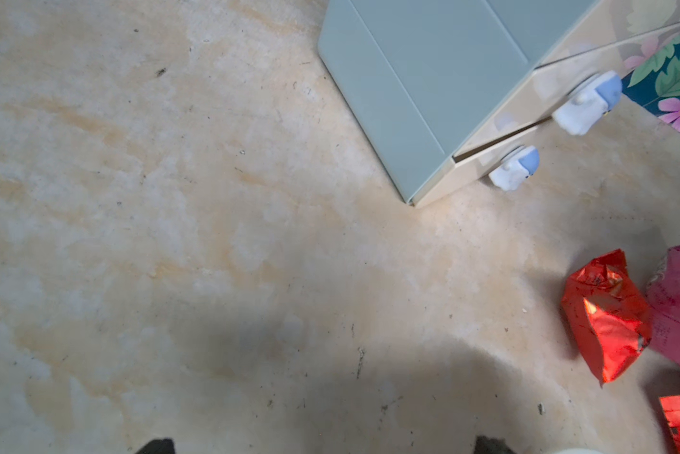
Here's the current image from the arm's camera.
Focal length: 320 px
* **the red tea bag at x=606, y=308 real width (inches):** 2.0
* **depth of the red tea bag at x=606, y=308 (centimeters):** 20.2
